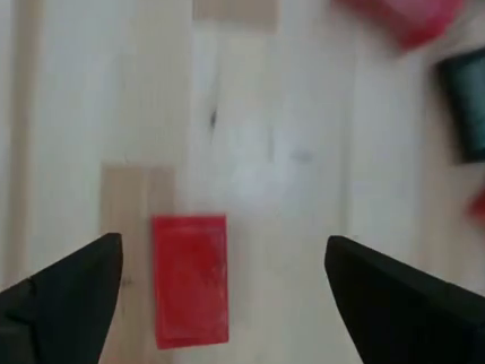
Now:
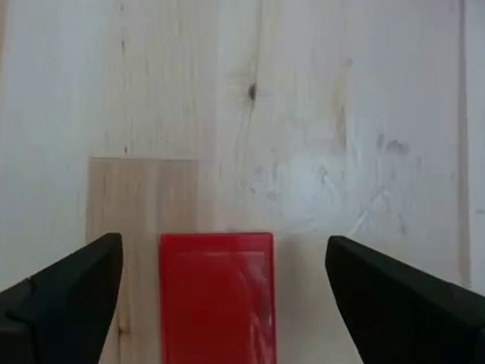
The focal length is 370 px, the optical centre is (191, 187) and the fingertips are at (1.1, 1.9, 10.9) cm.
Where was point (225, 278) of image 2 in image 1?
[195, 247]
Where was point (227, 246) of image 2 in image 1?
[197, 224]
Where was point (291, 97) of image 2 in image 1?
[239, 122]
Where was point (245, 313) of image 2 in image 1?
[209, 272]
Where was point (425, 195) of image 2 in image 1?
[322, 189]
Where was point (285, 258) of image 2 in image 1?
[233, 231]
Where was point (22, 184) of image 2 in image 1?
[52, 181]
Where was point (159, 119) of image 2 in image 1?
[150, 137]
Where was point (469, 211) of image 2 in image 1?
[349, 200]
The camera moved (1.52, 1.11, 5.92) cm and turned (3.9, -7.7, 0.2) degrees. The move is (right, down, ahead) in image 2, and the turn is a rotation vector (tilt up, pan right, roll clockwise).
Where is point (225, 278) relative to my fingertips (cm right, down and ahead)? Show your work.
In image 1: (195, 247)
Lens distortion: small
Corrected for the turn = (195, 247) rotated by (-3.9, 7.7, -0.2) degrees = (246, 274)
Shift in x = 246 - 225 = 21 px
Pixels from centre = 246 - 191 = 55 px
Depth = (focal length * move right - pixels from centre * move ahead) / shift = (370 * 1.52 - 55 * 5.92) / 21 = (562.4 - 325.6) / 21 = 236.8 / 21 = 11.3 cm
Right of the camera = (x - centre x) * depth / focal length = (225 - 191) * 11.3 / 370 = 1.0 cm
Down from the camera = (y - centre y) * depth / focal length = (278 - 187) * 11.3 / 370 = 2.8 cm
From the fingertips = (right, down, depth) - fingertips = (1.0, 2.8, 11.3) - (1.1, 1.9, 10.9) = (-0.1, 0.9, 0.4) cm
Would the fingertips close on that exact spot? yes
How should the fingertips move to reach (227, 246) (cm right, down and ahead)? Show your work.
In image 1: (197, 224)
Lens distortion: small
Corrected for the turn = (197, 224) rotated by (-3.9, 7.7, -0.2) degrees = (248, 250)
Shift in x = 248 - 227 = 21 px
Pixels from centre = 248 - 191 = 57 px
Depth = (focal length * move right - pixels from centre * move ahead) / shift = (370 * 1.52 - 57 * 5.92) / 21 = (562.4 - 337.44) / 21 = 224.96 / 21 = 10.7 cm
Right of the camera = (x - centre x) * depth / focal length = (227 - 191) * 10.7 / 370 = 1.0 cm
Down from the camera = (y - centre y) * depth / focal length = (246 - 187) * 10.7 / 370 = 1.7 cm
From the fingertips = (right, down, depth) - fingertips = (1.0, 1.7, 10.7) - (1.1, 1.9, 10.9) = (-0.1, -0.2, -0.2) cm
Would the fingertips close on that exact spot? yes
